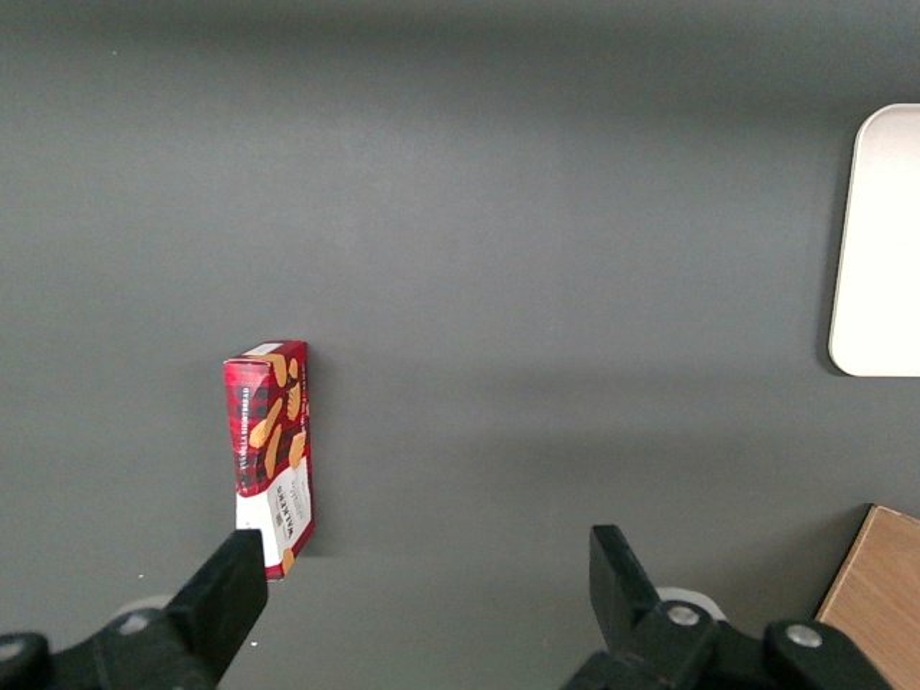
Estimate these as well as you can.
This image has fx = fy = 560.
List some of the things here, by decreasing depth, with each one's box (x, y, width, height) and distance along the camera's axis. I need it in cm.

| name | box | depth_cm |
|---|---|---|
| white tray | [829, 105, 91, 272] | 54.5 |
| brown wooden block | [816, 506, 104, 184] | 53.8 |
| red snack box | [224, 341, 91, 238] | 45.4 |

